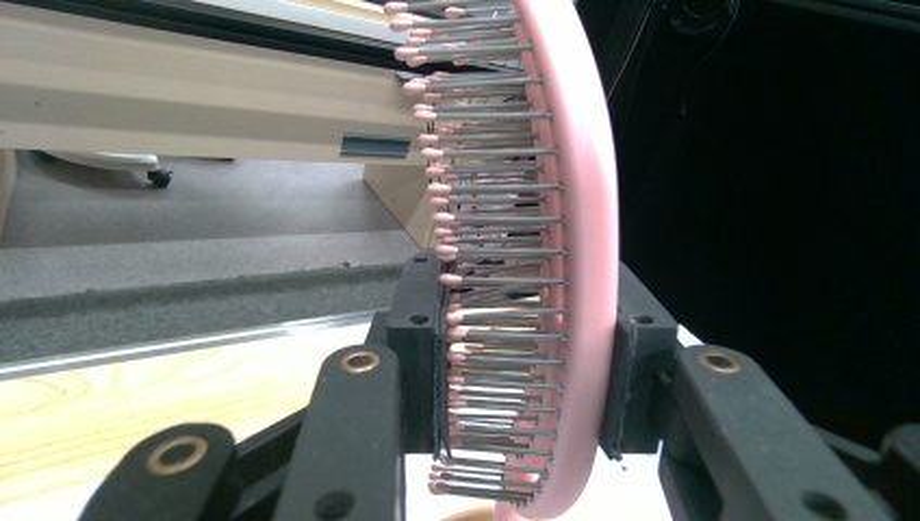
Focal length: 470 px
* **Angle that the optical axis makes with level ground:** 27 degrees
